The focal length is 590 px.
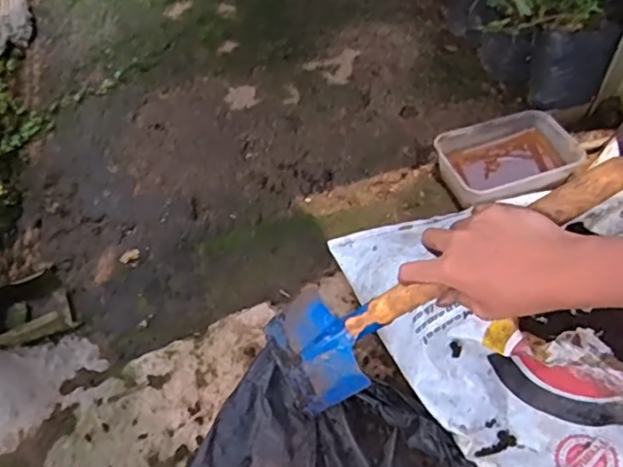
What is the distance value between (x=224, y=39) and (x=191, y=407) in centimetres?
70.1

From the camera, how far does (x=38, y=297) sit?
2.504 ft

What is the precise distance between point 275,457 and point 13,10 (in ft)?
3.382

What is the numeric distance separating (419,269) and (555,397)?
0.843ft

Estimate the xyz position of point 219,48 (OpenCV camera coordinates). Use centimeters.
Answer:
(-16.7, -33.5, 106.6)

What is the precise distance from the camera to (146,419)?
0.651 meters

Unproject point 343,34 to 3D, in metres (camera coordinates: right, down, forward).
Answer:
(0.056, -0.356, 1.061)

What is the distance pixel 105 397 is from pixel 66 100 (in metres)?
0.582

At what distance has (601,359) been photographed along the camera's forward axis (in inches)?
23.17

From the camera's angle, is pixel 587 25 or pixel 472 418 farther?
pixel 587 25

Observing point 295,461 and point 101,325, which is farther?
point 101,325

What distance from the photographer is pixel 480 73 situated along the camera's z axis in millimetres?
963

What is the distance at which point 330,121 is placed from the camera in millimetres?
927

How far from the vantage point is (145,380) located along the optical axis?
2.209 ft

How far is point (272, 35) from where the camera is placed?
1.056 meters

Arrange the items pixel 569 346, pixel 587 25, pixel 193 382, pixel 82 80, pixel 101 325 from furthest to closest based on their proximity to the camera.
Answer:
1. pixel 82 80
2. pixel 587 25
3. pixel 101 325
4. pixel 193 382
5. pixel 569 346

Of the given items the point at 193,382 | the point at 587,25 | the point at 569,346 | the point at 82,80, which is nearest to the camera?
the point at 569,346

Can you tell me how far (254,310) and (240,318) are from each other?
20 millimetres

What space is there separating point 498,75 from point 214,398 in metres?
0.663

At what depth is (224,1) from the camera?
1136 mm

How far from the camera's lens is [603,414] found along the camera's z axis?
1.905 feet

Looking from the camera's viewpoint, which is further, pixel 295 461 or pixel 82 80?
pixel 82 80

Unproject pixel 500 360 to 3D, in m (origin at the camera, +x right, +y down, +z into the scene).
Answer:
(0.200, 0.134, 0.623)
